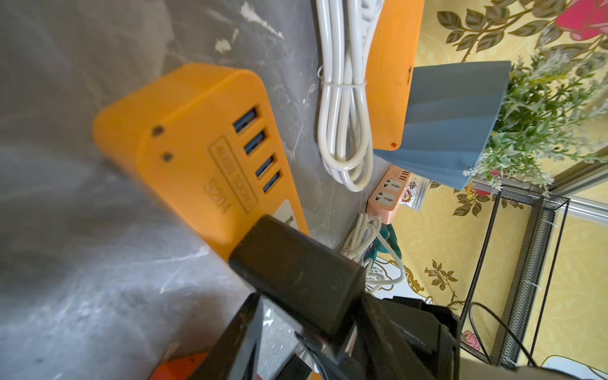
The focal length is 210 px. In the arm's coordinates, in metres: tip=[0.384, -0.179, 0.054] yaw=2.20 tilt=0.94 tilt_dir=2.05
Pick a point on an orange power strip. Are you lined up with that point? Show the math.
Orange power strip: at (184, 148)
Going straight down, the gripper lands at: (306, 304)
Error right in the image ≈ -0.017 m
Error up in the image ≈ 0.069 m
Image right, in the arm's axes = (cos(yaw), sin(yaw)) = (cos(2.20), sin(2.20)) = (-0.589, 0.808)
Image up, in the arm's axes = (-sin(yaw), cos(yaw)) = (-0.808, -0.589)
Move = error right · image right + error up · image up = -0.017 · (-0.589, 0.808) + 0.069 · (-0.808, -0.589) = (-0.046, -0.054) m
Goal = tip + move = (0.384, -0.179) + (-0.046, -0.054) = (0.338, -0.233) m
Distance to move = √((-0.046)² + (-0.054)²) = 0.071 m
Lined up (within 0.02 m)? 0.071 ≥ 0.02, so no
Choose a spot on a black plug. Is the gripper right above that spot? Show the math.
Black plug: at (296, 273)
Going straight down, the gripper lands at: (306, 304)
Error right in the image ≈ -0.003 m
Error up in the image ≈ 0.022 m
Image right, in the arm's axes = (cos(yaw), sin(yaw)) = (cos(2.20), sin(2.20)) = (-0.589, 0.808)
Image up, in the arm's axes = (-sin(yaw), cos(yaw)) = (-0.808, -0.589)
Move = error right · image right + error up · image up = -0.003 · (-0.589, 0.808) + 0.022 · (-0.808, -0.589) = (-0.016, -0.015) m
Goal = tip + move = (0.384, -0.179) + (-0.016, -0.015) = (0.368, -0.194) m
Distance to move = √((-0.016)² + (-0.015)²) = 0.022 m
Lined up (within 0.02 m)? 0.022 ≥ 0.02, so no
